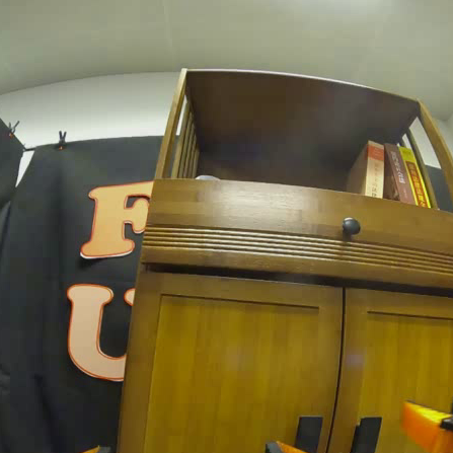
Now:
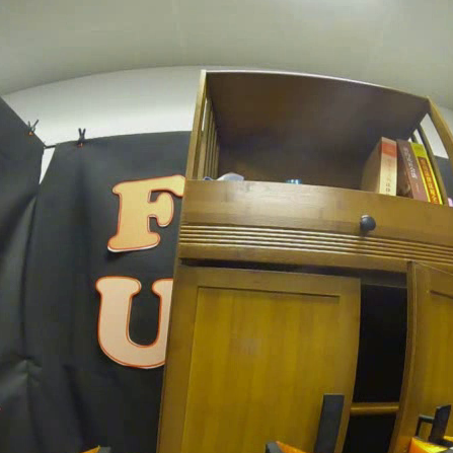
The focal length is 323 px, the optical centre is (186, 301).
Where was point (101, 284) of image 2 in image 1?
[73, 291]
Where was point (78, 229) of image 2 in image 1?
[53, 234]
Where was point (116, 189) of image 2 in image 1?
[92, 193]
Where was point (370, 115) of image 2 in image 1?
[357, 117]
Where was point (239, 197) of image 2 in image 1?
[211, 197]
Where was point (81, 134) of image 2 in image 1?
[61, 137]
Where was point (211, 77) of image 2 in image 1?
[191, 76]
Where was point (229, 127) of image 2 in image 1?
[209, 128]
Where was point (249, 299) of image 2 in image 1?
[218, 308]
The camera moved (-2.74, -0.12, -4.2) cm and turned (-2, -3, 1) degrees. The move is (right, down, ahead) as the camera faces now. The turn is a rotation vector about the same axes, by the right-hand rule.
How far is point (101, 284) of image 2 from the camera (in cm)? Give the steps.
Same point in image 1: (73, 291)
Lens distortion: too large to triangulate
Estimated depth ≈ 105.6 cm
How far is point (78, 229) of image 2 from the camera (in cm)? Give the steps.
Same point in image 1: (53, 234)
Lens distortion: too large to triangulate
Estimated depth ≈ 112.1 cm
